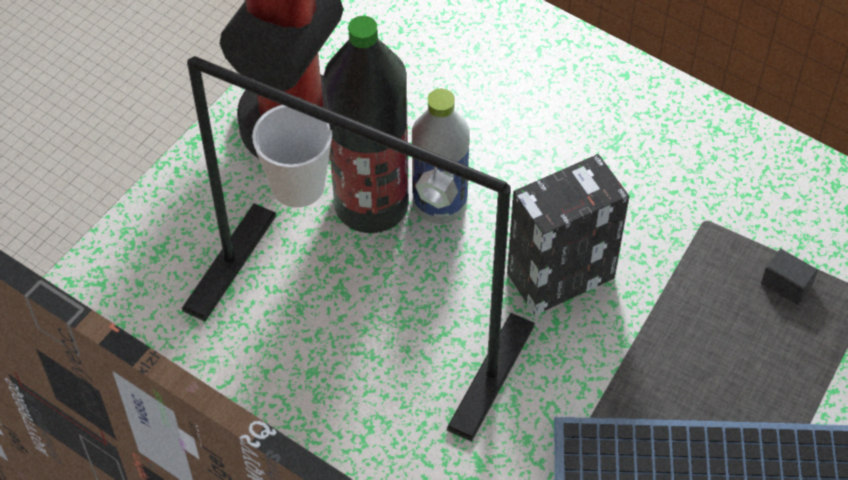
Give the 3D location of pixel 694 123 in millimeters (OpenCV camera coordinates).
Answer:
(328, -141, 1976)

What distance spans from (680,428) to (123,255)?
2.160 ft

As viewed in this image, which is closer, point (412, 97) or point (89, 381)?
point (89, 381)

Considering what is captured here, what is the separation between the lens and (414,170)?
1838 millimetres

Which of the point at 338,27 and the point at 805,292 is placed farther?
the point at 338,27

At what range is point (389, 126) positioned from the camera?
1.732 m

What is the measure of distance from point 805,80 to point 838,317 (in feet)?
1.407

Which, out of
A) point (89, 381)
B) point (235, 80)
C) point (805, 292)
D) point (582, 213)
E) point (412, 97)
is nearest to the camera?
point (89, 381)

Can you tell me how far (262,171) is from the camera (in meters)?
1.937

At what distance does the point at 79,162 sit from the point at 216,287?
0.988 metres

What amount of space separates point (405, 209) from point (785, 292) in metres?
0.442

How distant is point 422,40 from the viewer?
2.049 metres

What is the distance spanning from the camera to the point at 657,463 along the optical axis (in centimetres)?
170.7

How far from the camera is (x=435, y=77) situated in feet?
6.613

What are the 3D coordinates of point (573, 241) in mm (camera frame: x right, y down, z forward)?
(159, 2, 1734)

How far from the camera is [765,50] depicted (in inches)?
84.17

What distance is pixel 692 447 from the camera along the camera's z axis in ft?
5.632
